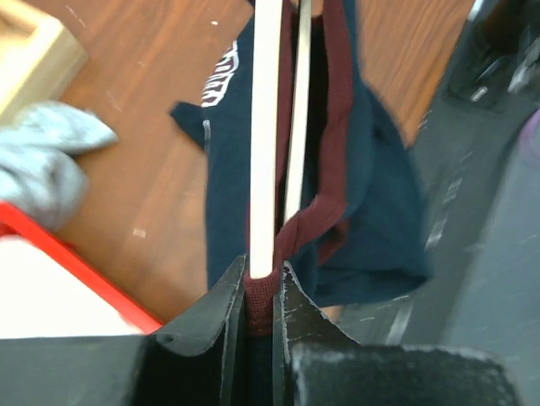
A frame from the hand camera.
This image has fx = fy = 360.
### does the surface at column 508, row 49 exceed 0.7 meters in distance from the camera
no

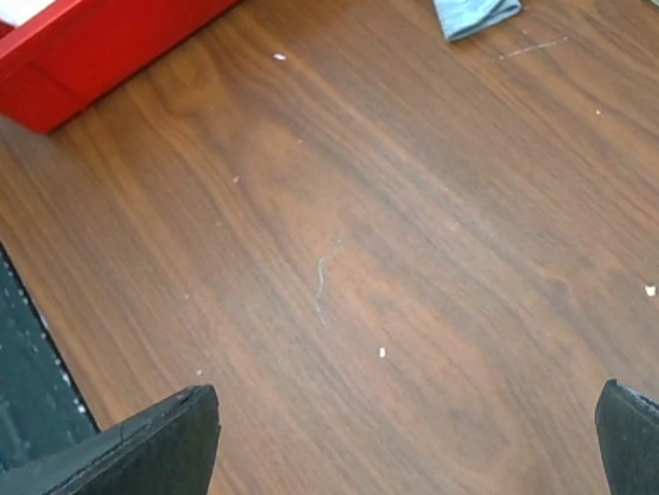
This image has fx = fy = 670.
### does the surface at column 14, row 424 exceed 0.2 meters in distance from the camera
yes

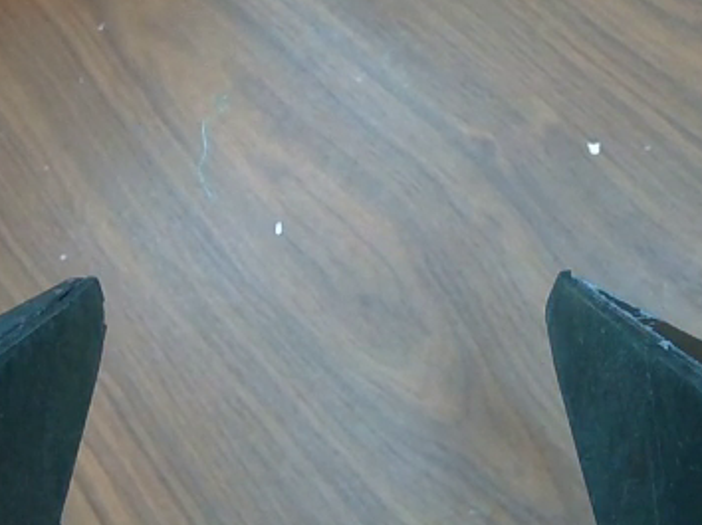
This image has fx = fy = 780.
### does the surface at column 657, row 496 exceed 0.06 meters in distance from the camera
yes

